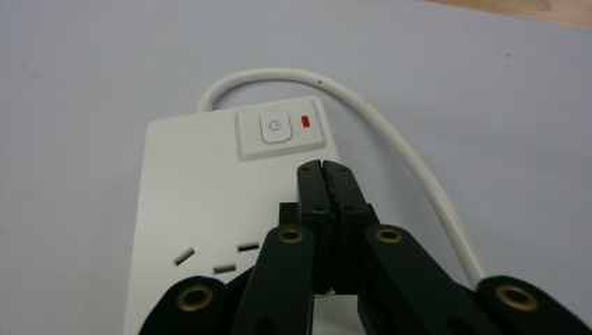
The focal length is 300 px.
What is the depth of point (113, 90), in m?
0.191
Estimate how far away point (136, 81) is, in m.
0.194
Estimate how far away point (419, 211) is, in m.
0.140
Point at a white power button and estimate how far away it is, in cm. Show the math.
Location: (277, 129)
Edges: (261, 128), (290, 125)
Span in pixels = sqrt((290 - 261)^2 + (128 - 125)^2) = 29 px
Actual span ≈ 1.3 cm
Distance from the camera = focal length * actual span / span in pixels = 300 * 1.3 / 29 = 13.4 cm
